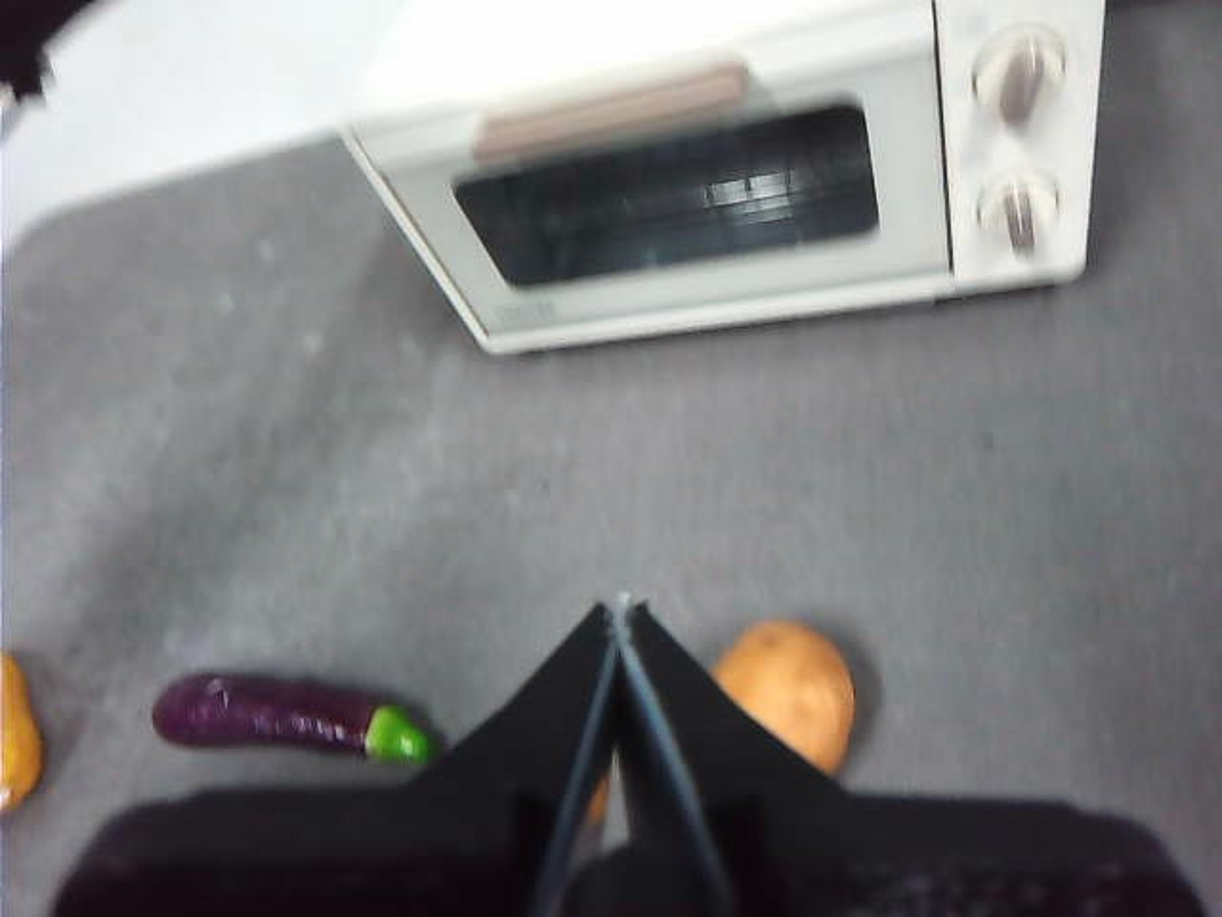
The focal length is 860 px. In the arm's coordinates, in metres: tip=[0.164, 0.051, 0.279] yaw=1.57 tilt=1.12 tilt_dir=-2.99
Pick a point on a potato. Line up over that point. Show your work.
Potato: at (787, 677)
Going straight down, the gripper lands: below the image
Error right in the image: about 0.004 m
Error up in the image: about 0.095 m
Image right, in the arm's axes = (cos(yaw), sin(yaw)) = (cos(1.57), sin(1.57)) = (0.001, 1.000)
Image up, in the arm's axes = (-sin(yaw), cos(yaw)) = (-1.000, 0.001)
Move = error right * image right + error up * image up = 0.004 * (0.001, 1.000) + 0.095 * (-1.000, 0.001) = (-0.095, 0.004) m
Goal = tip + move = (0.164, 0.051) + (-0.095, 0.004) = (0.069, 0.055) m
Length of the move = sqrt((-0.095)^2 + 0.004^2) = 0.095 m
Lined up before the move (within 0.02 m)? 0.095 >= 0.02, so no
